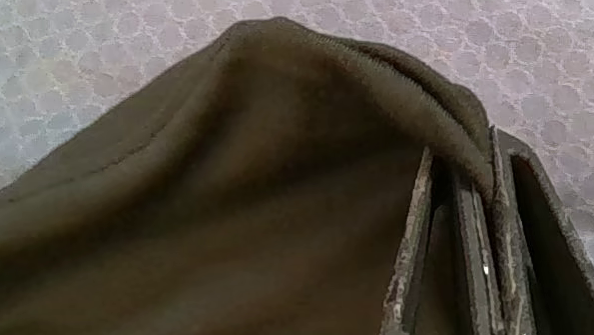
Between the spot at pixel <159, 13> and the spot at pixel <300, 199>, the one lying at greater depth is the spot at pixel <159, 13>.
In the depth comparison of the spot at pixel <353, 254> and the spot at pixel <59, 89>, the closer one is the spot at pixel <353, 254>.
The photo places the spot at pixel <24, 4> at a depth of 197 mm.
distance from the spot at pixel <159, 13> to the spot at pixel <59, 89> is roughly 34 mm
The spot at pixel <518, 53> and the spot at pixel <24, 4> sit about 138 mm from each other.
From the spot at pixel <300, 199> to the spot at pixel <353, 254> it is 18 mm.
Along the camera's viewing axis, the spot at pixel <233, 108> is 150 mm out.
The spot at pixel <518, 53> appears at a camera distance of 152 mm.
